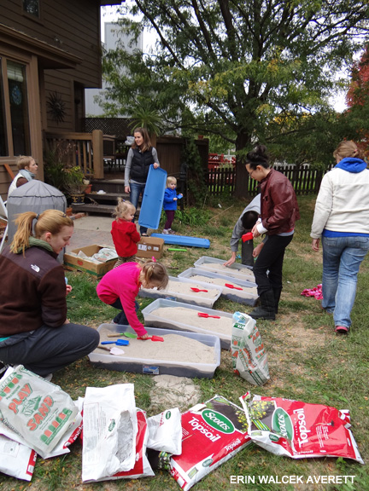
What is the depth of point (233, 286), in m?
4.53
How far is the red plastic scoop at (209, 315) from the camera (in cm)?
361.7
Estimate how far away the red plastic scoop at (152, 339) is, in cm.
311.5
